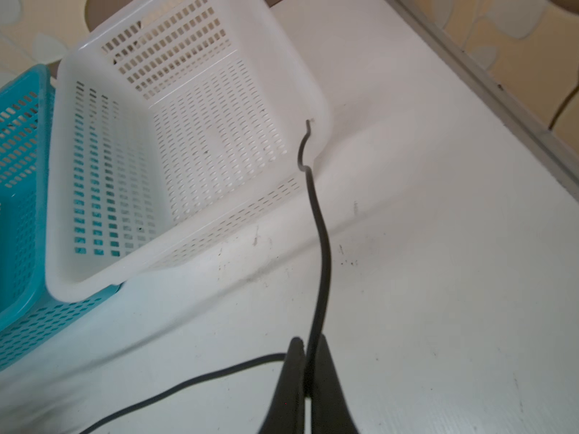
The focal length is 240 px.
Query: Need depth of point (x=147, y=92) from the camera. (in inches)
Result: about 15.8 inches
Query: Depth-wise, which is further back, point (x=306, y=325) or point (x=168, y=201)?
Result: point (x=168, y=201)
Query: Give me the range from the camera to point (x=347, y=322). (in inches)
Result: about 8.8 inches
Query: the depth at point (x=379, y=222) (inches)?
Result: about 9.5 inches
